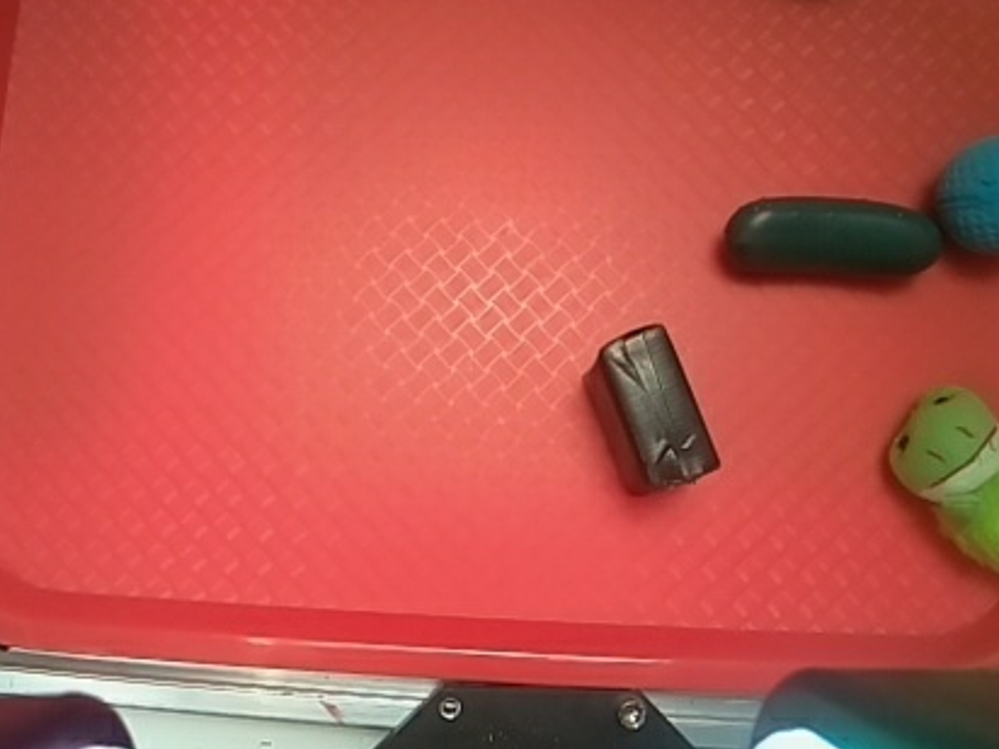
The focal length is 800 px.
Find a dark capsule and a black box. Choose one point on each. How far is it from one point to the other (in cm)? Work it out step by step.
Dark capsule: at (835, 236), depth ≈ 25.0 cm
Black box: at (655, 406), depth ≈ 23.0 cm
Difference across the image ≈ 8.5 cm
Depth difference = 25.0 − 23.0 = 2.0 cm
Straight-line distance = √(difference across the image² + depth difference²) = √(8.5² + 2.0²) = 8.7 cm
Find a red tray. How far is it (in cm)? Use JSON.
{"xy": [292, 616], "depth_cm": 26.9}
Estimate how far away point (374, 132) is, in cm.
28.0
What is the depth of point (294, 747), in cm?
26.9
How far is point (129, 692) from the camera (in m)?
0.27
